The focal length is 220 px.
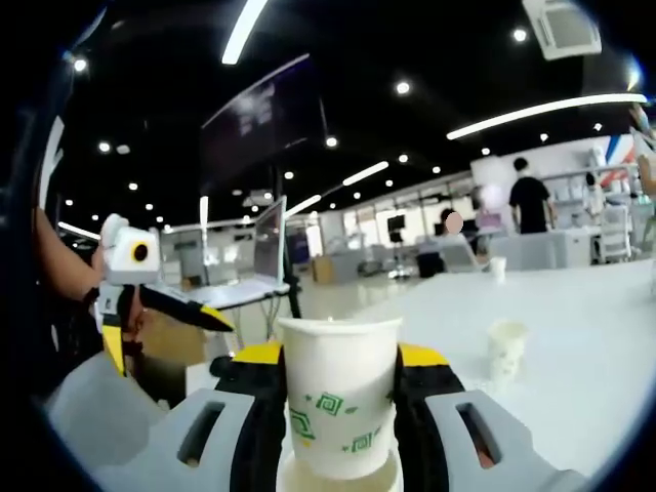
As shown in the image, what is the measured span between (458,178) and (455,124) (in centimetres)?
274.5

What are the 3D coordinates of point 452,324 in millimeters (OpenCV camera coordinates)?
(309, 203, 506)

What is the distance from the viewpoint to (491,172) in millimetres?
4333

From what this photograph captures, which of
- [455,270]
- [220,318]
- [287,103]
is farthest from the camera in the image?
[455,270]

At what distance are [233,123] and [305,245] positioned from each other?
6.40 metres

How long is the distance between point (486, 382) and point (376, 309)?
0.55m

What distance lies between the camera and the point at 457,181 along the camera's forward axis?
563.6cm

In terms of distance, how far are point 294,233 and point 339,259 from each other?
183.6 cm

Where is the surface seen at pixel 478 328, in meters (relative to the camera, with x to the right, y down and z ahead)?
(0.351, 0.198, 0.437)

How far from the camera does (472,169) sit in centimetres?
475.1

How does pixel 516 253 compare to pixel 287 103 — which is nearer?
pixel 287 103

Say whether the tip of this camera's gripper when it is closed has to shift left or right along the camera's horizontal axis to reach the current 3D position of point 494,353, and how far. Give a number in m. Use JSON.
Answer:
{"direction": "right", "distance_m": 0.231}

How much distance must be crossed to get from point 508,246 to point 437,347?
85.5 centimetres

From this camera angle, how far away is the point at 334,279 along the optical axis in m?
6.10

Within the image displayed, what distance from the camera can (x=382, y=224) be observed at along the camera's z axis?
664.0cm

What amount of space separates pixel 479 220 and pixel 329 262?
4.14 meters

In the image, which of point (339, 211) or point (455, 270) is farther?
point (339, 211)

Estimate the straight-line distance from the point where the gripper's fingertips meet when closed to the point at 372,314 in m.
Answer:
0.64

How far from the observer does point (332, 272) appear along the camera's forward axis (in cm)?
610.6

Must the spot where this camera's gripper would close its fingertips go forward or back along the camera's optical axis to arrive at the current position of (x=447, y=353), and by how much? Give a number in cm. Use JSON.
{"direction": "forward", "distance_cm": 24.7}

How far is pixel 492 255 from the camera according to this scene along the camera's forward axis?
0.96 m

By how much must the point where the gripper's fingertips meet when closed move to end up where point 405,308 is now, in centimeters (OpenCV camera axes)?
(22.9, 15.4, 60.4)

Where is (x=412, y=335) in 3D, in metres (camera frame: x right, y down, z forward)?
(0.191, 0.221, 0.503)

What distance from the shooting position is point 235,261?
6.65 metres

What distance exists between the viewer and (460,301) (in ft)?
2.18

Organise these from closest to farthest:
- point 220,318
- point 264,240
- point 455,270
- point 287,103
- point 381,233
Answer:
point 220,318, point 287,103, point 264,240, point 455,270, point 381,233

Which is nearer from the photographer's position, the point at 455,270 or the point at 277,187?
the point at 277,187
